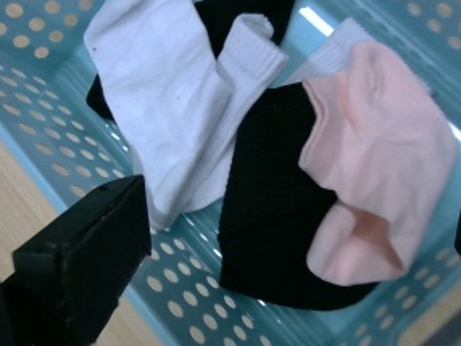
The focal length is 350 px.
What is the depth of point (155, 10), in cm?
24.0
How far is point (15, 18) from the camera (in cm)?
21.1
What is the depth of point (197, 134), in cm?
19.5
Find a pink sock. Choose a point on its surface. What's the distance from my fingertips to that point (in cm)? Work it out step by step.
Where the fingertips would meet: at (297, 189), depth ~ 11.2 cm
Pink sock: at (379, 161), depth ~ 18.5 cm
Forward = object depth - fingertip depth = 18.5 - 11.2 = 7.3 cm
Right of the fingertips ~ 4.9 cm
Down from the fingertips ~ -1.0 cm
Total distance = sqrt(forward**2 + right**2 + down**2) = sqrt(7.3**2 + 4.9**2 + (-1.0)**2) = 8.8 cm
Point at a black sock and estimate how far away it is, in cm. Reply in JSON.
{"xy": [268, 193], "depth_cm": 19.5}
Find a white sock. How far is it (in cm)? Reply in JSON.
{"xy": [171, 87], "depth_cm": 21.1}
